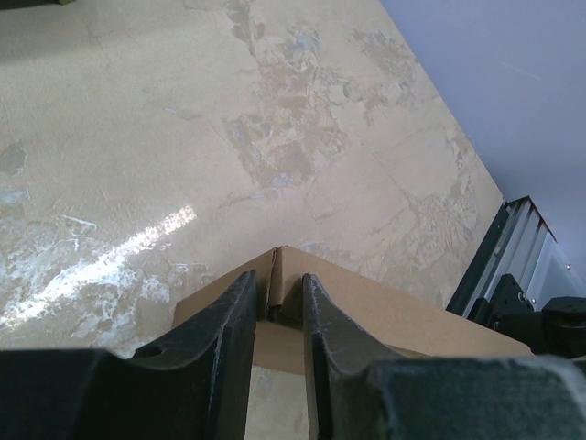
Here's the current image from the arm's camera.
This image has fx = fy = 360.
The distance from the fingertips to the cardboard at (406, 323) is 0.070 m.
